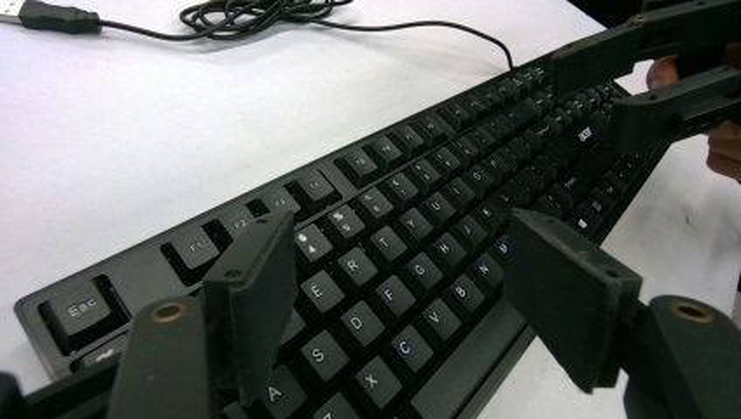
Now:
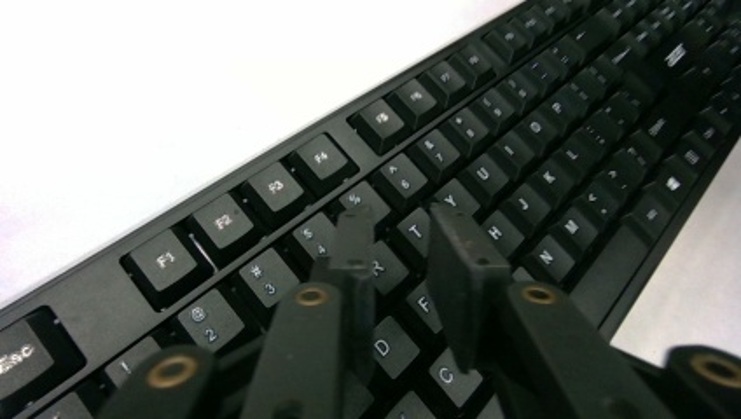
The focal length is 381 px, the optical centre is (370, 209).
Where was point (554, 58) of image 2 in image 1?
[492, 129]
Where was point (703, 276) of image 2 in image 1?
hidden
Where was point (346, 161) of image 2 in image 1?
[333, 190]
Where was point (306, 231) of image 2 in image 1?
[302, 236]
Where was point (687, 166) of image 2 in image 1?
[594, 212]
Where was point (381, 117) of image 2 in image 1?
[360, 161]
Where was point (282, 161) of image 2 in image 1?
[285, 186]
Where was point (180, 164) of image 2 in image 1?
[202, 189]
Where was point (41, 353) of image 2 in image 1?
[101, 305]
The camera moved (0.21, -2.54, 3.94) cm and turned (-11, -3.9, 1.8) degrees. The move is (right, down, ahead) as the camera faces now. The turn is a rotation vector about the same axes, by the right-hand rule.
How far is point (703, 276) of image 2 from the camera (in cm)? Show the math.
Same point in image 1: hidden, so can't triangulate
Depth by eye ≈ 17.5 cm
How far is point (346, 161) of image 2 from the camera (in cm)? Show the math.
Same point in image 1: (333, 190)
Lens distortion: small
Without the rotation = (333, 190) rotated by (11, 3.9, -1.8) degrees = (357, 116)
Parallax in y = 116 - 161 = -45 px
Pixels from centre = 116 - 209 = -93 px
Depth = (focal length × move down - pixels from centre × move ahead) / parallax = (381 × (-2.54) - (-93) × 3.94) / (-45) = (-967.74 - (-366.42)) / (-45) = -601.32 / (-45) = 13.4 cm
